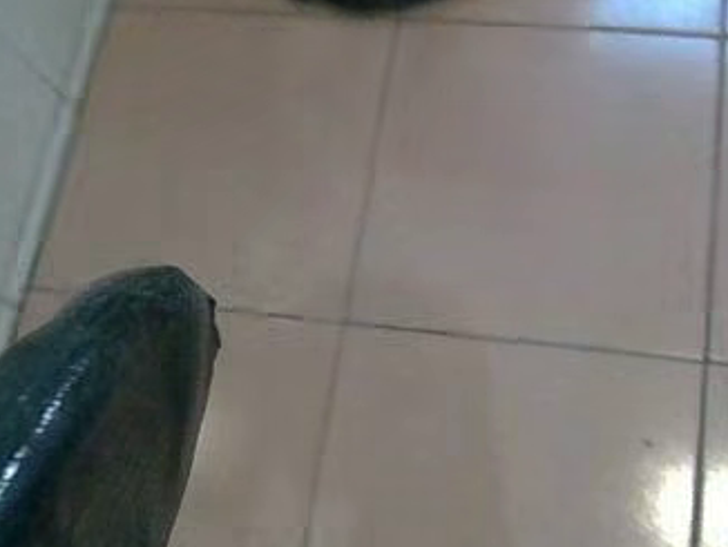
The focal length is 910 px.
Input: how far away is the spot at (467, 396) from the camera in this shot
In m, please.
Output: 0.728 m, roughly.
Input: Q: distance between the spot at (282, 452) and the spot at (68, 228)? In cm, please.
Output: Looks like 28.6 cm.
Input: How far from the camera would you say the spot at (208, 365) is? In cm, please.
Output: Close to 10.4 cm.
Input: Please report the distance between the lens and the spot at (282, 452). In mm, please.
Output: That's 741 mm.
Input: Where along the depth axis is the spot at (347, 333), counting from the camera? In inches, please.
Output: About 30.2 in.
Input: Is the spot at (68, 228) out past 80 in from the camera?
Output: no
